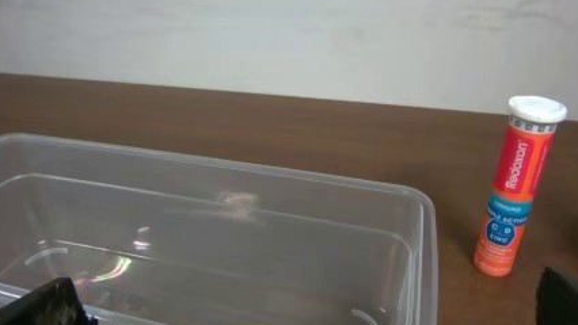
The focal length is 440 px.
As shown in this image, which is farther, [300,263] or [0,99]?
[0,99]

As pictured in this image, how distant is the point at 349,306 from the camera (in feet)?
1.037

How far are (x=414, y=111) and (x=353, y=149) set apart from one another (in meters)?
0.139

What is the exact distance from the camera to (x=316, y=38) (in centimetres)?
59.4

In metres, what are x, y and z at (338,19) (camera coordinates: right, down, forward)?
(0.066, -0.189, 0.571)

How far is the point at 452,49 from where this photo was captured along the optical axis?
55.3 centimetres

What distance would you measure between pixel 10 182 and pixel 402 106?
0.473 metres

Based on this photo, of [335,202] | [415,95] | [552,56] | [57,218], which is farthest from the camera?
[415,95]

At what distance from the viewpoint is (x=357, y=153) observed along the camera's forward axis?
0.510 m

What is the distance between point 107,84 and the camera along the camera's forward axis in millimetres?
697

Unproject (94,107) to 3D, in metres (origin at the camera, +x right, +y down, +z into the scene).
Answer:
(-0.278, -0.079, 0.626)

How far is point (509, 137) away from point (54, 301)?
0.927 ft

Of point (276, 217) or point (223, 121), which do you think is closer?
point (276, 217)

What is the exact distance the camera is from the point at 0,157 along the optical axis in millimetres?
334

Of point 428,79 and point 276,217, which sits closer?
point 276,217

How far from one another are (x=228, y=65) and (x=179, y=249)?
0.368m

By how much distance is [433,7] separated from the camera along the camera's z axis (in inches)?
20.93

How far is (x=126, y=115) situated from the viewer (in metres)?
0.599

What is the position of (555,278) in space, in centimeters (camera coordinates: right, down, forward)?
(5.2, 2.2, 8.6)

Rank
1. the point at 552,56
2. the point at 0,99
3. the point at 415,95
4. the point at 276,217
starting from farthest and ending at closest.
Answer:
1. the point at 0,99
2. the point at 415,95
3. the point at 552,56
4. the point at 276,217

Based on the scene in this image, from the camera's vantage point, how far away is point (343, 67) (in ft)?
1.988

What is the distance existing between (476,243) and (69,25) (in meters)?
0.660

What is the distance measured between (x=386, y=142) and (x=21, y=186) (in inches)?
14.93
